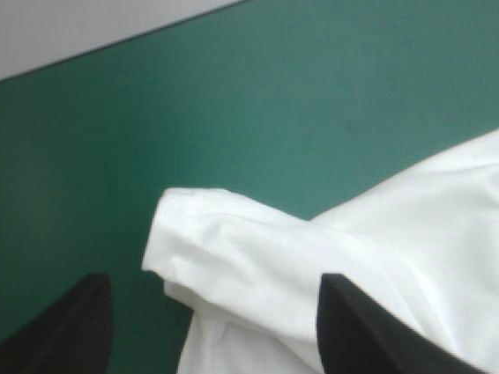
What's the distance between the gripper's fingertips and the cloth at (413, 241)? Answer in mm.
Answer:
172 millimetres
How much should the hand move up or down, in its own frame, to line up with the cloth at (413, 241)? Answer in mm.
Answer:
down 44 millimetres
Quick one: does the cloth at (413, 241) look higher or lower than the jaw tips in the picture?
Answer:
higher
